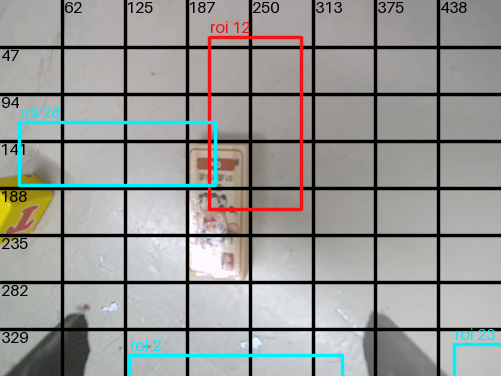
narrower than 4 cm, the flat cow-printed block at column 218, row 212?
yes
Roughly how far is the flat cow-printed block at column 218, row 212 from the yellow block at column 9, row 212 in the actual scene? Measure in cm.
10.5 cm
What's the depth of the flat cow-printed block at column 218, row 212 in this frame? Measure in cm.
16.1 cm
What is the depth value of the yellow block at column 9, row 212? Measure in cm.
17.0 cm
